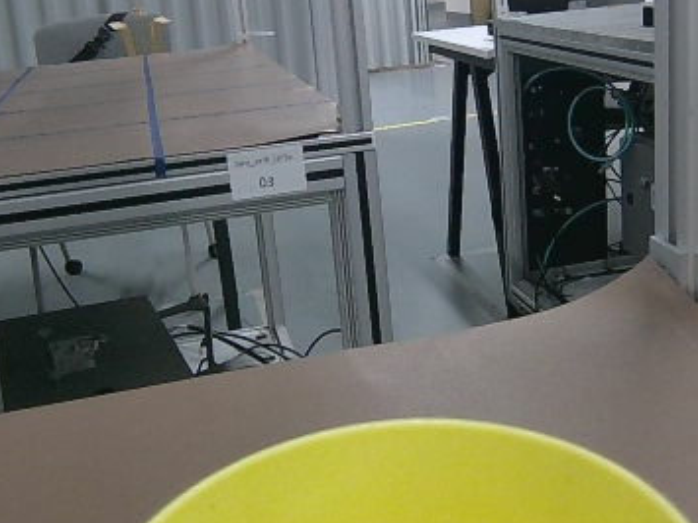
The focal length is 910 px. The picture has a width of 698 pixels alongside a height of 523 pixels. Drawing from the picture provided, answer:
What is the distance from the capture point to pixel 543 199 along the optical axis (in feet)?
7.861

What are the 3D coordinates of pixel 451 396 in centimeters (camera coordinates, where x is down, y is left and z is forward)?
(5.1, -3.9, 34.9)

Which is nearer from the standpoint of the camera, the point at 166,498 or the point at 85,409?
the point at 166,498

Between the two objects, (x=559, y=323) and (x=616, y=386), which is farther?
(x=559, y=323)

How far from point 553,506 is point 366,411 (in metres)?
0.180

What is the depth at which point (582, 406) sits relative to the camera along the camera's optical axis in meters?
0.330

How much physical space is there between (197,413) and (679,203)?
0.216 metres

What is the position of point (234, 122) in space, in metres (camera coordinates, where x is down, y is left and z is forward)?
(-0.169, 0.139, 1.109)

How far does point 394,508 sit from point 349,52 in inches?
32.11

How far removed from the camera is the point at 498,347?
0.379 metres

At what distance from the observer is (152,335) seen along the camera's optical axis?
1685mm

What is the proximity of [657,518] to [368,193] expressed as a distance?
862 millimetres

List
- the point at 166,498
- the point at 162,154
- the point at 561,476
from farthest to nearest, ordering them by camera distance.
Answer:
1. the point at 162,154
2. the point at 166,498
3. the point at 561,476

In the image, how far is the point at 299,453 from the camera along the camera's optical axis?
178mm

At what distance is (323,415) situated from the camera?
0.348 metres

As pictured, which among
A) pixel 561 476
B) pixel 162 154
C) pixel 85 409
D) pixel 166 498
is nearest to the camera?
pixel 561 476

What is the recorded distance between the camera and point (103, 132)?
1109mm

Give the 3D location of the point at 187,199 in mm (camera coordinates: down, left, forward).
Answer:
(-65, 167, 954)

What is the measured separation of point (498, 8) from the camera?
2218mm

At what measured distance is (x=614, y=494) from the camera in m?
0.158

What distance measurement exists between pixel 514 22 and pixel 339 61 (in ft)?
4.104

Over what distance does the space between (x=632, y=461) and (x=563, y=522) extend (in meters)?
0.140
